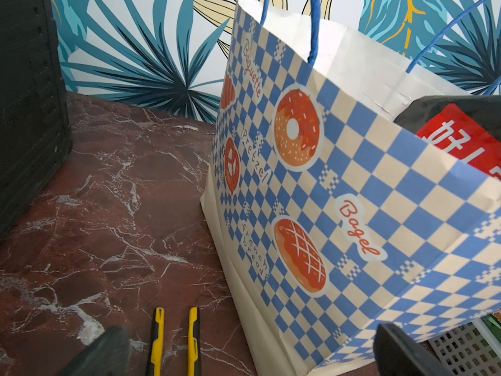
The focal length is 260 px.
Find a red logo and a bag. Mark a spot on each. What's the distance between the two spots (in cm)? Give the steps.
Red logo: pixel (229, 153), depth ≈ 26.0 cm
Bag: pixel (363, 231), depth ≈ 13.2 cm
Difference across the image ≈ 9.5 cm
Depth difference = 26.0 - 13.2 = 12.8 cm
Distance = √(difference across the image² + depth difference²) = √(9.5² + 12.8²) = 15.9 cm
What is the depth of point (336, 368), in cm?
20.6
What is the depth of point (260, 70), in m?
0.190
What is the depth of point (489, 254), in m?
0.112
